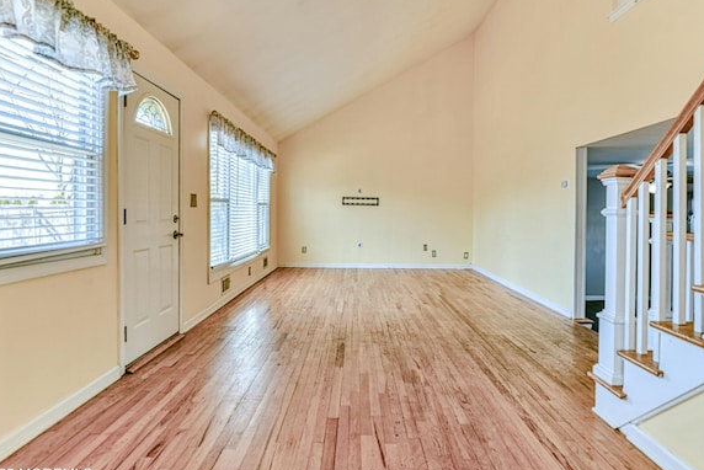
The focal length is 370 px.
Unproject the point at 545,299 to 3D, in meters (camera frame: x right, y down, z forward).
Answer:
(2.27, 0.76, 4.28)

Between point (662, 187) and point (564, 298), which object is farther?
point (564, 298)

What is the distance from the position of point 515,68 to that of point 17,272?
569cm

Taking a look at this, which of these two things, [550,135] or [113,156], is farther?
[550,135]

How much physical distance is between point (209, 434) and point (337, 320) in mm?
2035

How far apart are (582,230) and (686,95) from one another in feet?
5.27

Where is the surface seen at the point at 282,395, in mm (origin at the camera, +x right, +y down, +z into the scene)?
(-403, 936, 2183)

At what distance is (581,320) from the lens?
365 centimetres

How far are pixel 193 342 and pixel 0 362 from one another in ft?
4.92

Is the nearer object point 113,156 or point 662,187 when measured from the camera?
point 662,187

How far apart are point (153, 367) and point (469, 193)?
612cm

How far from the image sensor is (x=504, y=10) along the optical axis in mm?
5513

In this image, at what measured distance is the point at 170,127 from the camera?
3088 mm

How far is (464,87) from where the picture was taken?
7.09 m

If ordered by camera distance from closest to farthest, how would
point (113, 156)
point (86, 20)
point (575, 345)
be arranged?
point (86, 20) → point (113, 156) → point (575, 345)

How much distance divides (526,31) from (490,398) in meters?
4.71

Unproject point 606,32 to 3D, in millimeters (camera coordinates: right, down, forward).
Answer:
(2260, -1798, 3248)

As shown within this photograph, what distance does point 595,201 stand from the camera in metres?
5.78

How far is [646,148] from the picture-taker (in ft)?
12.2

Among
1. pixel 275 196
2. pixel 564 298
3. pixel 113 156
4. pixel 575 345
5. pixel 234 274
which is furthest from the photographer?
pixel 275 196

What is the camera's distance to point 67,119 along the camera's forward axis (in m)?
1.99

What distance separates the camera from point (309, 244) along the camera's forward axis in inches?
287

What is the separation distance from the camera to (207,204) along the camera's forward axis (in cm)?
384
